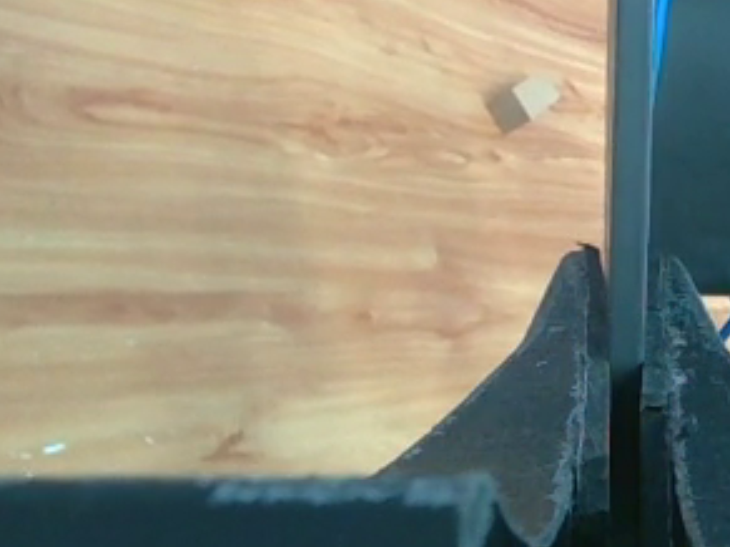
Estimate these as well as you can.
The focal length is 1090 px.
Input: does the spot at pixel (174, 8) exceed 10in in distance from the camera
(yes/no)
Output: Yes
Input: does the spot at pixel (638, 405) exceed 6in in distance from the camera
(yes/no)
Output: No
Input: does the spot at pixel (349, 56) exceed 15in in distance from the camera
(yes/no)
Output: Yes
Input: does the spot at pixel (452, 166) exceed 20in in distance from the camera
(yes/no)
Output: Yes
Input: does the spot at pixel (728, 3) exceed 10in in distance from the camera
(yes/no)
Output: No
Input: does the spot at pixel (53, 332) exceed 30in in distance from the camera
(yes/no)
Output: No
